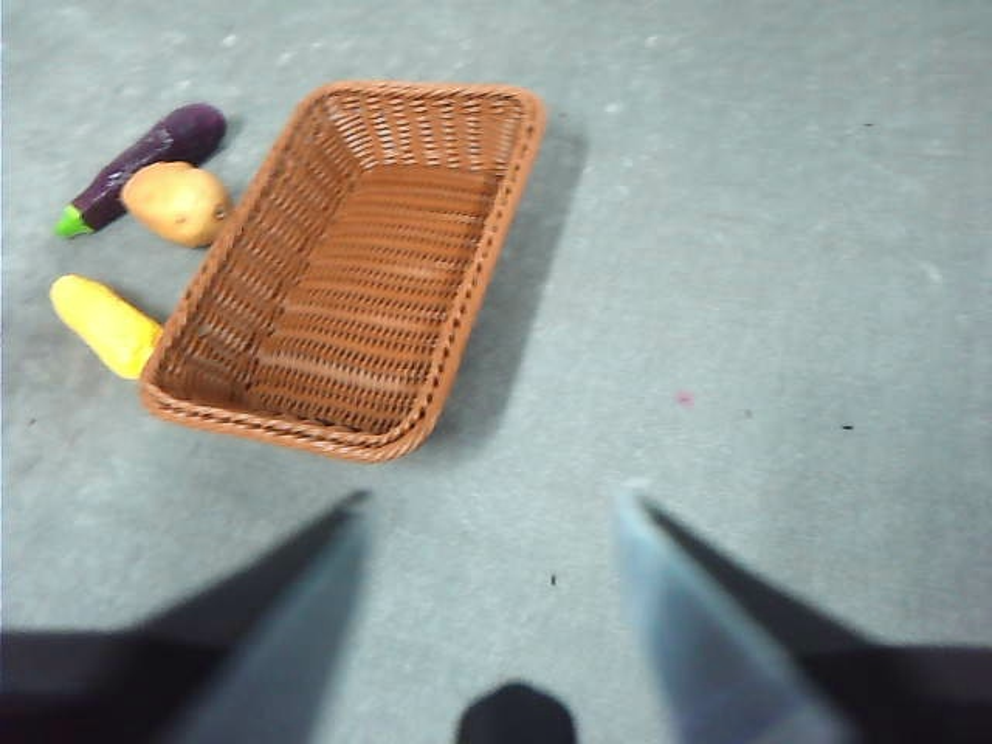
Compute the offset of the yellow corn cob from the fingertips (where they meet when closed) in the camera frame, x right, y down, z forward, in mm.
-263, -51, 341
